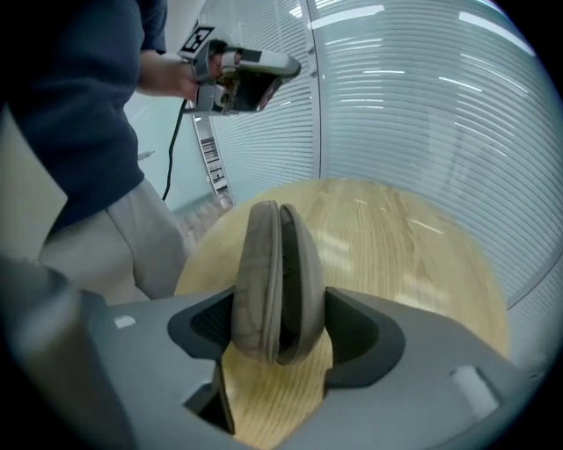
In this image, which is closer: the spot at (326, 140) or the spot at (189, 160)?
The spot at (326, 140)
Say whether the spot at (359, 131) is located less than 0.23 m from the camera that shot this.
Nope
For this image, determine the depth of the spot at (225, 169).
Around 1.23 m
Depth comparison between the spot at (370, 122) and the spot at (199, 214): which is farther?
The spot at (199, 214)
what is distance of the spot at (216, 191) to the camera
Around 2.19 m
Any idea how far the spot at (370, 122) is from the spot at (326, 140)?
Around 0.18 m
